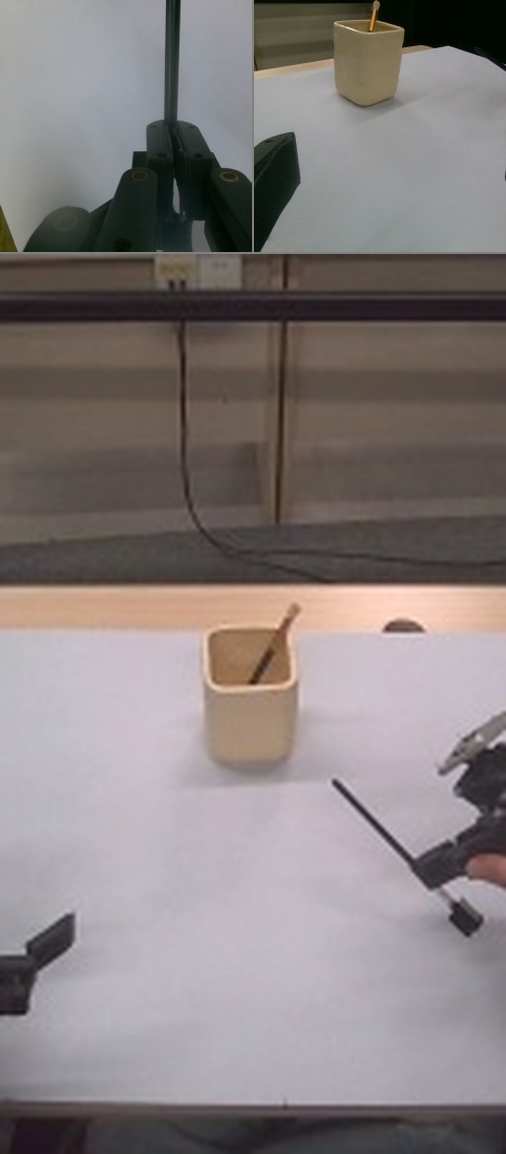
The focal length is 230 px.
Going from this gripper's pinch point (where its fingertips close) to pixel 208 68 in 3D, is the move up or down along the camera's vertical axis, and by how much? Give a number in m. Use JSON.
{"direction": "up", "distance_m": 0.051}

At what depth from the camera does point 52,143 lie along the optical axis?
0.663 feet

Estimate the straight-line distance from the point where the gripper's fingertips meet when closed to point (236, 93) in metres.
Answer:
0.079

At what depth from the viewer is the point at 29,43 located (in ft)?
0.758

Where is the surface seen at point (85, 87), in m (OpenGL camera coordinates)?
(-0.034, 0.033, -0.200)

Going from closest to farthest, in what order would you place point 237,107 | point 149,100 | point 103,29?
point 237,107 → point 149,100 → point 103,29

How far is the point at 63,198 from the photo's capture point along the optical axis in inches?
7.44

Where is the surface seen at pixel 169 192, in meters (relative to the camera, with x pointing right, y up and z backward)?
(0.015, -0.022, -0.075)

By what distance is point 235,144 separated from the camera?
0.150m

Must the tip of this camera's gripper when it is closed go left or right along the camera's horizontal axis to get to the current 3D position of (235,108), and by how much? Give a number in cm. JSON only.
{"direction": "right", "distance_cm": 5.7}

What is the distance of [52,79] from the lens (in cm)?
21.4

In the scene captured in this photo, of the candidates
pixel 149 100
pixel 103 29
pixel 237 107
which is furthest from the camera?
pixel 103 29

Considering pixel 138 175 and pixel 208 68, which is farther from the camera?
pixel 208 68

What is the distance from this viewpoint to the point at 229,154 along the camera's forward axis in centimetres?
15.0

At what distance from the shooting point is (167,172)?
0.077 m

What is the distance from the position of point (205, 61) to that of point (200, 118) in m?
0.044

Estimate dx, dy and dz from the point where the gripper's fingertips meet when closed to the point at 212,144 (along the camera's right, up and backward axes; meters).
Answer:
(0.040, -0.005, -0.044)

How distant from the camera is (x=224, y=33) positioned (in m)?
0.166

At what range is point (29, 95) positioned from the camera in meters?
0.220

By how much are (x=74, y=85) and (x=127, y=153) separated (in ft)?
0.258

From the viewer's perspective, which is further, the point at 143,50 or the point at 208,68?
the point at 143,50

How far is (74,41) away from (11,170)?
12.9cm

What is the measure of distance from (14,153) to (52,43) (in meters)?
0.107

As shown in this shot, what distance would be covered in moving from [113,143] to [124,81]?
5.1cm

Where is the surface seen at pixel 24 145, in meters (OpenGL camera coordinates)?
(-0.089, -0.017, -0.212)

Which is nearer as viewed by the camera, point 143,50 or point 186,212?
point 186,212

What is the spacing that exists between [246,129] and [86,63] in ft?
0.464
